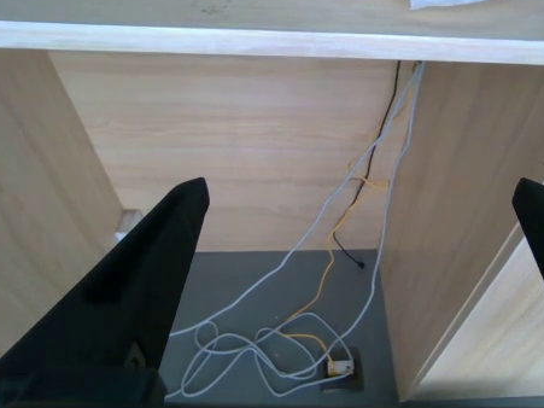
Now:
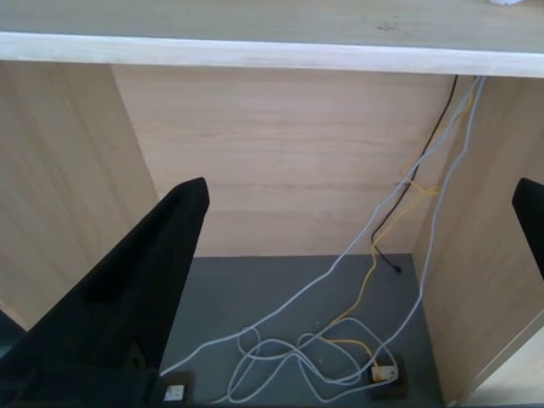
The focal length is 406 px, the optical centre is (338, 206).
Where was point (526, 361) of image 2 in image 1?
[461, 354]
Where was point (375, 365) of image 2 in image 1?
[329, 359]
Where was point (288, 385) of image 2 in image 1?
[243, 380]
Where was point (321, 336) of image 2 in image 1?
[279, 330]
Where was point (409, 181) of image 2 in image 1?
[360, 176]
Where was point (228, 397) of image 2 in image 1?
[181, 391]
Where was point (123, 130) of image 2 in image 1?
[68, 125]
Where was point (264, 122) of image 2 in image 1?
[211, 116]
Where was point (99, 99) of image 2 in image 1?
[36, 93]
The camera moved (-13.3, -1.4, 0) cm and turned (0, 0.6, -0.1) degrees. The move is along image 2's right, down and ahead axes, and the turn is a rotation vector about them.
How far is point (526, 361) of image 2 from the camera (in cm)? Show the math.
Same point in image 1: (461, 354)
Lens distortion: small
With the camera's turn undone = (461, 354) rotated by (0, -0.6, 0.1) degrees = (456, 354)
Shift in x = 456 - 526 = -70 px
Pixels from centre = 456 - 338 = 118 px
Depth = (focal length * move right - pixels from centre * move ahead) / shift = (406 * (-13.3) - 118 * 0) / (-70) = (-5399.8 - 0) / (-70) = -5399.8 / (-70) = 77.1 cm
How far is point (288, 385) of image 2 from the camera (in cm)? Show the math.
Same point in image 1: (243, 380)
Lens distortion: small
With the camera's turn undone = (243, 380) rotated by (0, -0.6, 0.1) degrees = (238, 380)
Shift in x = 238 - 288 = -50 px
Pixels from centre = 238 - 338 = -100 px
Depth = (focal length * move right - pixels from centre * move ahead) / shift = (406 * (-13.3) - (-100) * 0) / (-50) = (-5399.8 - 0) / (-50) = -5399.8 / (-50) = 108.0 cm
